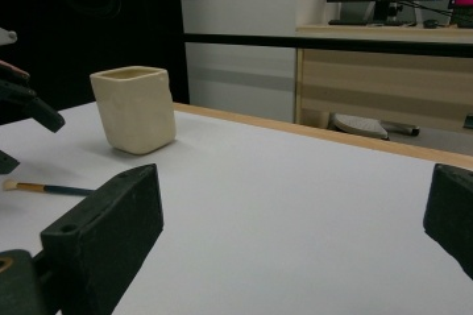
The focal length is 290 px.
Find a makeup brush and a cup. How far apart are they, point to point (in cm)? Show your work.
Makeup brush: pixel (11, 185), depth ≈ 32.4 cm
Cup: pixel (129, 87), depth ≈ 35.2 cm
Gap in the image plane ≈ 16.9 cm
Depth gap = 35.2 − 32.4 = 2.8 cm
Distance = √(gap in the image plane² + depth gap²) = √(16.9² + 2.8²) = 17.1 cm
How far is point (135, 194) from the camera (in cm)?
7.8
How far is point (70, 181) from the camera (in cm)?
33.9
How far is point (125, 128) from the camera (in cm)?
37.5
